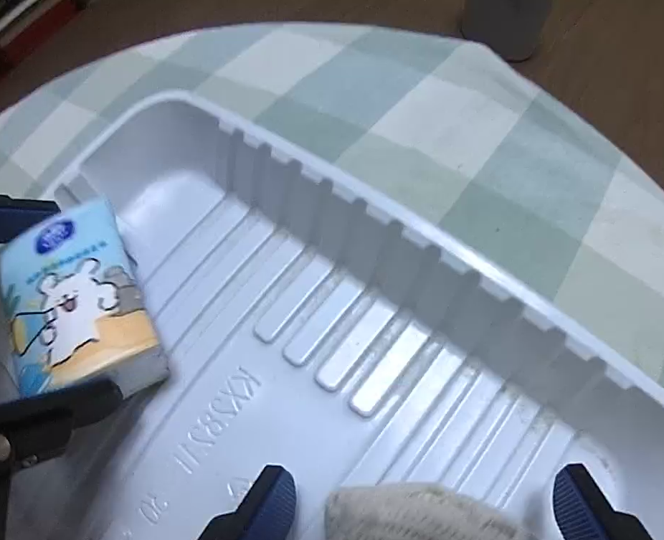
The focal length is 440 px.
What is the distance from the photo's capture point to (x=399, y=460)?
0.404 feet

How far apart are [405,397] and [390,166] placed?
9.6 centimetres

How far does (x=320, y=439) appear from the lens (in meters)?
0.13

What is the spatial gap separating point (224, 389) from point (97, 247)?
0.07m

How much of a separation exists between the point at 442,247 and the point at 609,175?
0.11 m

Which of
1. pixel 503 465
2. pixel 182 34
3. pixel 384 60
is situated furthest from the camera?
pixel 182 34

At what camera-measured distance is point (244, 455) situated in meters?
0.13

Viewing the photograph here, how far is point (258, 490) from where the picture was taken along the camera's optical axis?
9.6 centimetres

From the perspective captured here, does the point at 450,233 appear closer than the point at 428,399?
No

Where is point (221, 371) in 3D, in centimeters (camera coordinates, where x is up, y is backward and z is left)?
(-3.2, -14.3, 3.8)

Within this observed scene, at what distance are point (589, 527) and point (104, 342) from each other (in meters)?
0.14

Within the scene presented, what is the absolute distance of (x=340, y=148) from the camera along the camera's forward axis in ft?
0.61

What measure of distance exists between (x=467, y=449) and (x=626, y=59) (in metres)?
1.28

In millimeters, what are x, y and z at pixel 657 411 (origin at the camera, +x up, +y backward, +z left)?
(-38, -97, -94)

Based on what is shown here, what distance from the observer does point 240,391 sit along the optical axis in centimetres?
13.9

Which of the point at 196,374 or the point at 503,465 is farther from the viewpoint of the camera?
the point at 196,374

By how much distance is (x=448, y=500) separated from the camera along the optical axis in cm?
9.7

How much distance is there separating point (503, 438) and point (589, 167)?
0.435 ft

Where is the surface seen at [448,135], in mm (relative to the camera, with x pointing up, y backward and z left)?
(62, -187, -49)

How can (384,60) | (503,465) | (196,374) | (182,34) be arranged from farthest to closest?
(182,34)
(384,60)
(196,374)
(503,465)

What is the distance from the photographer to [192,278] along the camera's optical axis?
0.16m

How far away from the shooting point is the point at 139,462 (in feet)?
0.43

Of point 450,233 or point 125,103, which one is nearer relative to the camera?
point 450,233
